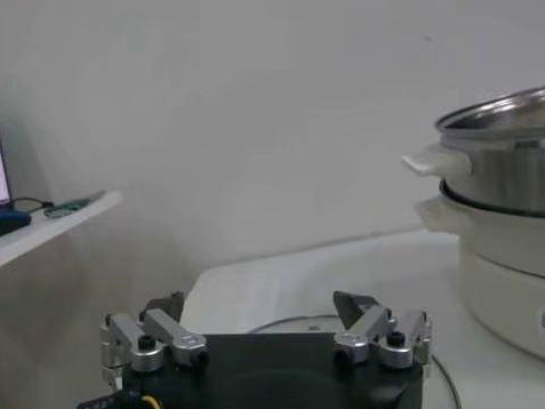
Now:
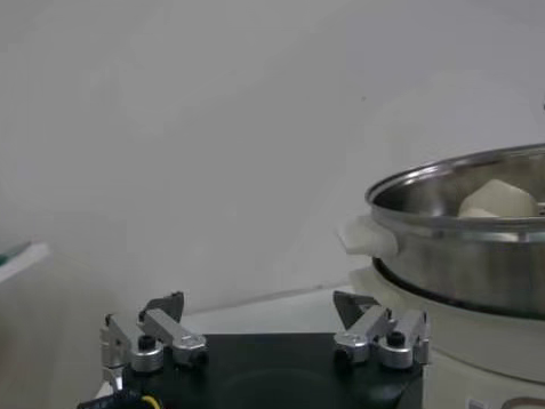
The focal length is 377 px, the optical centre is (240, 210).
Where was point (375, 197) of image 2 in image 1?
[446, 125]
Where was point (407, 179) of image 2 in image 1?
[480, 112]
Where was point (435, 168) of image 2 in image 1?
[510, 101]
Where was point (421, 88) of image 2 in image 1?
[493, 22]
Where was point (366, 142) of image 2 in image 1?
[430, 84]
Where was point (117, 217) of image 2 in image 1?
[181, 168]
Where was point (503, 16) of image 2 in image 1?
out of view
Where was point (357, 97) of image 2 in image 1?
[421, 37]
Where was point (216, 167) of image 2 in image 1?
[275, 116]
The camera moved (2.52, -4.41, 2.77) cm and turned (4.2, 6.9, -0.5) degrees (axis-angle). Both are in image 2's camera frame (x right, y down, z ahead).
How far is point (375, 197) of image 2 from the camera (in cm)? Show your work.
In image 1: (446, 125)
Lens distortion: small
With the camera's turn undone = (446, 125) rotated by (-4.2, -6.9, 0.5) degrees = (389, 159)
Parallax in y = 159 - 197 = -38 px
Pixels from centre = 159 - 210 = -51 px
Depth = (focal length * move down - pixels from centre * move ahead) / parallax = (377 * (-4.41) - (-51) * 2.77) / (-38) = (-1662.57 - (-141.27)) / (-38) = -1521.3 / (-38) = 40.0 cm
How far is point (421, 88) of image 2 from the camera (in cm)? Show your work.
In image 1: (493, 22)
Lens distortion: small
With the camera's turn undone = (493, 22) rotated by (-4.2, -6.9, 0.5) degrees = (427, 68)
Parallax in y = 68 - 88 = -20 px
Pixels from centre = 68 - 210 = -142 px
Depth = (focal length * move down - pixels from centre * move ahead) / parallax = (377 * (-4.41) - (-142) * 2.77) / (-20) = (-1662.57 - (-393.34)) / (-20) = -1269.23 / (-20) = 63.5 cm
